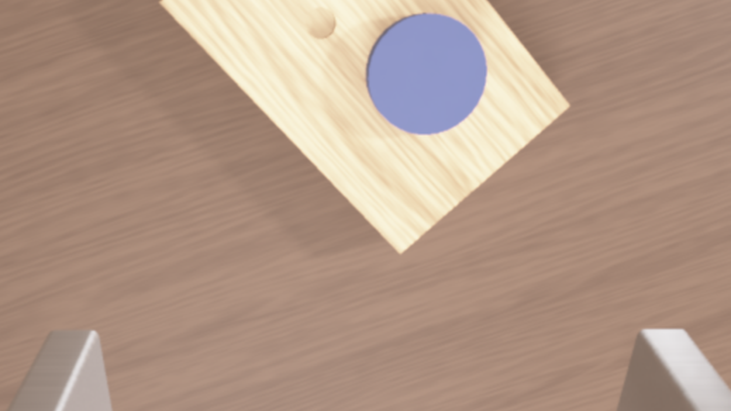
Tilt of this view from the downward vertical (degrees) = 20
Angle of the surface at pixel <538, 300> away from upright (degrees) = 90
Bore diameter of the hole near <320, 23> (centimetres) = 1.1
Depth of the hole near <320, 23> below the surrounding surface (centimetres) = 0.4
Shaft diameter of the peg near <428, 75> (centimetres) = 4.2
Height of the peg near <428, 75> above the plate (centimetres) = 0.7
